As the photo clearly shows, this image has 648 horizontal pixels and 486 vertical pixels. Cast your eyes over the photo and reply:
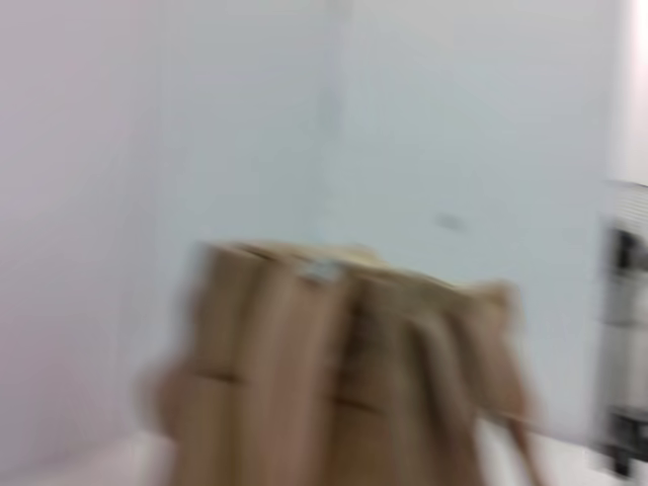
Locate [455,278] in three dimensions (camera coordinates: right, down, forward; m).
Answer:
(0.204, 0.049, 0.914)

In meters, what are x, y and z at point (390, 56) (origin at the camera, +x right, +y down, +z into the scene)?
(0.113, -0.293, 0.957)

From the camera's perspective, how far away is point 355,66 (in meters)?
0.981

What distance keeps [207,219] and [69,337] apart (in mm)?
201

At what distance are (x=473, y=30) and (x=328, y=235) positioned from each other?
366mm

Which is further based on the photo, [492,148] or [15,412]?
[492,148]

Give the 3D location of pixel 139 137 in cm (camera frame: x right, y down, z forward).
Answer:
(-16.6, -10.1, 57.8)

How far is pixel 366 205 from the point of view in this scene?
975 millimetres

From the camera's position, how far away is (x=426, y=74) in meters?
0.931

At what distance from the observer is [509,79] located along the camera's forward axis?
0.878 metres

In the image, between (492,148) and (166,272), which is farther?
(492,148)

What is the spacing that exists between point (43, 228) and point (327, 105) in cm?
50.6

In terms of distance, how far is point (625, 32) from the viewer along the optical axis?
2.673ft

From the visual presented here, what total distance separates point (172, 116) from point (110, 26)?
0.345 feet

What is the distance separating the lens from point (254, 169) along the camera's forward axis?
752mm

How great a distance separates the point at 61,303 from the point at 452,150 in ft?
1.967

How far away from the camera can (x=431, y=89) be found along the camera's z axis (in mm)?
928

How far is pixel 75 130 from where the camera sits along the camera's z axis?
20.28 inches

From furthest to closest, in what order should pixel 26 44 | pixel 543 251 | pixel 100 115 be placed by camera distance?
1. pixel 543 251
2. pixel 100 115
3. pixel 26 44

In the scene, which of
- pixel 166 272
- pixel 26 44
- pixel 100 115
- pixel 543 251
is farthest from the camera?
pixel 543 251

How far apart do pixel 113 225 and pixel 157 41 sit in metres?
0.180

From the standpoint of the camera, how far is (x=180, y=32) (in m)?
0.613

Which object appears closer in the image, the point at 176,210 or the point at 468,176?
the point at 176,210
